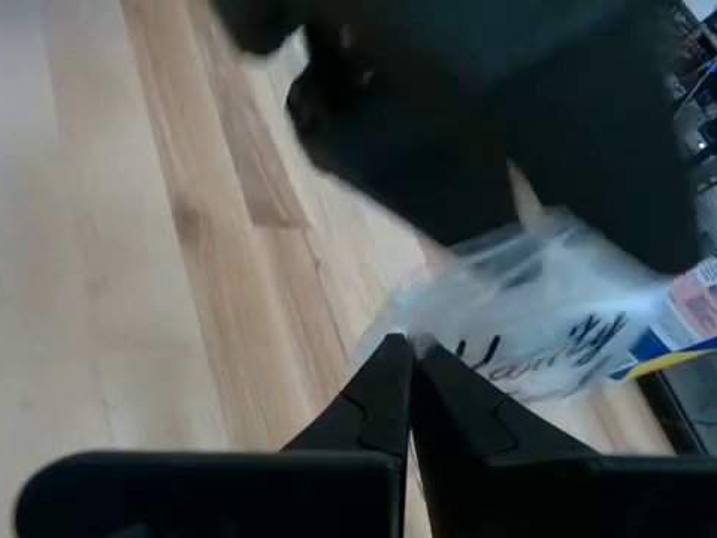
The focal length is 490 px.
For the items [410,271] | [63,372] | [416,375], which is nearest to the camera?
[416,375]

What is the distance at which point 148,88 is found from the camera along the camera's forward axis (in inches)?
10.49

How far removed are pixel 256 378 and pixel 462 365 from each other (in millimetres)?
153

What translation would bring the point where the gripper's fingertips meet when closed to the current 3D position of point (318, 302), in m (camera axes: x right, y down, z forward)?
(-0.033, -0.001, 0.156)

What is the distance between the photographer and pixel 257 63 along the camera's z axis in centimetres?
33.6

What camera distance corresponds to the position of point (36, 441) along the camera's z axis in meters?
0.16

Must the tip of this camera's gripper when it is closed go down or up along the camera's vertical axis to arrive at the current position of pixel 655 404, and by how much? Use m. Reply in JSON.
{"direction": "down", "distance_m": 0.105}

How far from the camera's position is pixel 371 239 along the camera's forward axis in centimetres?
31.7

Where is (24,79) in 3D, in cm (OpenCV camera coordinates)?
(-15.4, -8.7, 22.5)

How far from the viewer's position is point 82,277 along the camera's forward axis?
0.20 meters

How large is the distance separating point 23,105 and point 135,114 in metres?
0.05

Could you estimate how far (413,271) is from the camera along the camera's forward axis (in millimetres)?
327

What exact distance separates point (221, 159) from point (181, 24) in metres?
0.10

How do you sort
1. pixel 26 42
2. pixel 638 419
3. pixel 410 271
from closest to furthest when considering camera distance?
pixel 26 42, pixel 410 271, pixel 638 419

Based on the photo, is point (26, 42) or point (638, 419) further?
point (638, 419)

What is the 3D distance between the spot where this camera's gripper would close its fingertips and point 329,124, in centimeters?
6.0

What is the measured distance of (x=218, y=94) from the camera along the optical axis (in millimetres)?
297

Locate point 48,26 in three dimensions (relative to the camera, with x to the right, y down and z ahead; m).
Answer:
(-0.157, -0.123, 0.247)

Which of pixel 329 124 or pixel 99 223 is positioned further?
pixel 99 223

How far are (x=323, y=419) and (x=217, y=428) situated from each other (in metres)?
0.15

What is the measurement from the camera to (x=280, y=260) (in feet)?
0.86

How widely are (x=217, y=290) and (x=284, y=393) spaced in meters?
0.06

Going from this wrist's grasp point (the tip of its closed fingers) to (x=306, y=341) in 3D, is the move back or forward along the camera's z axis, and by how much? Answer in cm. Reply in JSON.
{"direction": "forward", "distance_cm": 13.9}

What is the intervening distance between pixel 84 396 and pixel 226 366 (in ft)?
0.19

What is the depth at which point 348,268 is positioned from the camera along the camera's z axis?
0.29 metres

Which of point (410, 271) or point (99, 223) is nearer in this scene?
point (99, 223)

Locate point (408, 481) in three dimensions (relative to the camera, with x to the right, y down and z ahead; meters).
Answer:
(0.025, 0.107, 0.243)
